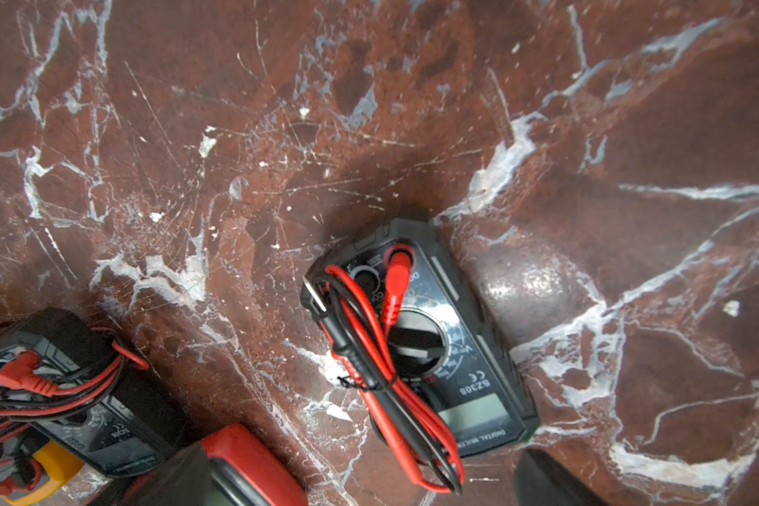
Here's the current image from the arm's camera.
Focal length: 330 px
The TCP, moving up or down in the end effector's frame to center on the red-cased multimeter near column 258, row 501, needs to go 13.2 cm down.
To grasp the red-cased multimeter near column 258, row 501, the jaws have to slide left.
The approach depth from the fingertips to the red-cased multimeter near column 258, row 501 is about 6.7 cm.
